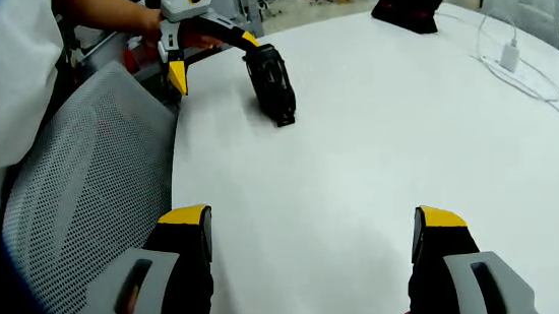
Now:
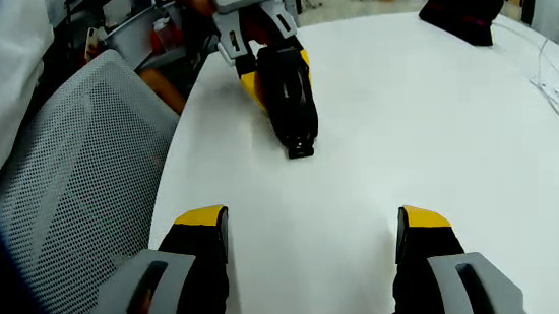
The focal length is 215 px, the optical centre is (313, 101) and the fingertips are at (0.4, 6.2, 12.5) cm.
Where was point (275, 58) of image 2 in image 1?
[262, 56]
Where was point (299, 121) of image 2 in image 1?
[281, 100]
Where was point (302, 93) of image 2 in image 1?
[282, 79]
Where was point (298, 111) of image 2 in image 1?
[280, 92]
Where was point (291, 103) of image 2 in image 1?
[275, 86]
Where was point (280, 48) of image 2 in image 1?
[262, 48]
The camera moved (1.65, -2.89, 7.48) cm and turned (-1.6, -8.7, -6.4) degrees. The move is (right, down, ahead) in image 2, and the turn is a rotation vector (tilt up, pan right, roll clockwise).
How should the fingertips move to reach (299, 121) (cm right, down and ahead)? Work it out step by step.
Match in image 1: (281, 100)
Lens distortion: small
With the camera's turn undone = (281, 100) rotated by (1.6, 8.7, 6.4) degrees = (314, 92)
Parallax in y = 92 - 121 = -29 px
Pixels from centre = 92 - 101 = -9 px
Depth = (focal length × move down - pixels from centre × move ahead) / parallax = (215 × (-2.89) - (-9) × 7.48) / (-29) = (-621.35 - (-67.32)) / (-29) = -554.03 / (-29) = 19.1 cm
Right of the camera = (x - centre x) × depth / focal length = (299 - 313) × 19.1 / 215 = -1.2 cm
Down from the camera = (y - centre y) × depth / focal length = (121 - 101) × 19.1 / 215 = 1.8 cm
Offset = (right, down, depth) - fingertips = (-1.2, 1.8, 19.1) - (0.4, 6.2, 12.5) = (-1.6, -4.4, 6.6) cm
Is that point where the fingertips would close? no
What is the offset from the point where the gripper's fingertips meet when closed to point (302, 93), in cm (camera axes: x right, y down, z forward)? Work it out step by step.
Match in image 1: (282, 79)
Lens distortion: small
With the camera's turn undone = (282, 79) rotated by (1.6, 8.7, 6.4) degrees = (318, 72)
Parallax in y = 72 - 93 = -21 px
Pixels from centre = 72 - 101 = -29 px
Depth = (focal length × move down - pixels from centre × move ahead) / parallax = (215 × (-2.89) - (-29) × 7.48) / (-21) = (-621.35 - (-216.92)) / (-21) = -404.43 / (-21) = 19.3 cm
Right of the camera = (x - centre x) × depth / focal length = (302 - 313) × 19.3 / 215 = -1.0 cm
Down from the camera = (y - centre y) × depth / focal length = (93 - 101) × 19.3 / 215 = -0.7 cm
Offset = (right, down, depth) - fingertips = (-1.0, -0.7, 19.3) - (0.4, 6.2, 12.5) = (-1.4, -6.9, 6.8) cm
Is that point where the fingertips would close? no
